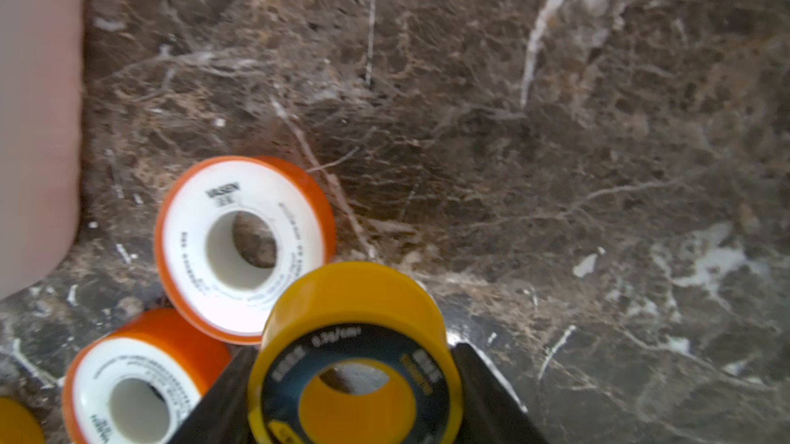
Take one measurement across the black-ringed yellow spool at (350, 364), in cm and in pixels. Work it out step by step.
True size ~ 4.7 cm
Edge pixels: (254, 364), (454, 364)
Size in the image = 454 - 254 = 200 px
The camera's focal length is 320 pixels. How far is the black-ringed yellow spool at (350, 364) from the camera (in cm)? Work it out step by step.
Depth = focal length * true size / size in the image = 320 * 4.7 / 200 = 7.5 cm
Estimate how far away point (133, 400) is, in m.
0.157
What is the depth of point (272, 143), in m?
0.147
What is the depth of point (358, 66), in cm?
13.9
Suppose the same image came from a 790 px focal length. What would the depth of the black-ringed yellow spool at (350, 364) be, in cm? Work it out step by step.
Depth = focal length * true size / size in the image = 790 * 4.7 / 200 = 18.6 cm
